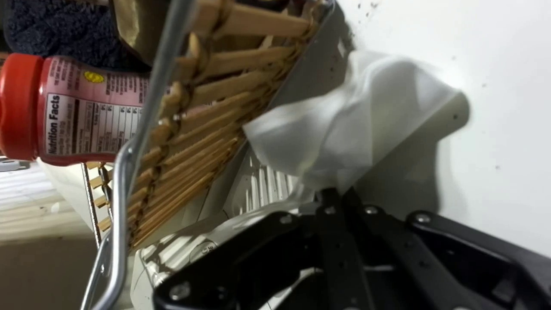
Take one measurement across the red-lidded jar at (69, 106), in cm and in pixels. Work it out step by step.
Actual size ≈ 6.5 cm
Endpoints: (60, 165), (76, 61)
Size in the image = √((76 − 60)² + (165 − 61)²) = 105 px
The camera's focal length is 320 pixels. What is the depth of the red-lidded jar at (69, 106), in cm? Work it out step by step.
Depth = focal length × actual size / size in the image = 320 × 6.5 / 105 = 19.8 cm
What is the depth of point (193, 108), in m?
0.129
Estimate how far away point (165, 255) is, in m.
0.269
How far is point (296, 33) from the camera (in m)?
0.155
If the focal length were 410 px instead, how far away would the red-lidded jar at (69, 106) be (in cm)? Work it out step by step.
Depth = focal length × actual size / size in the image = 410 × 6.5 / 105 = 25.4 cm
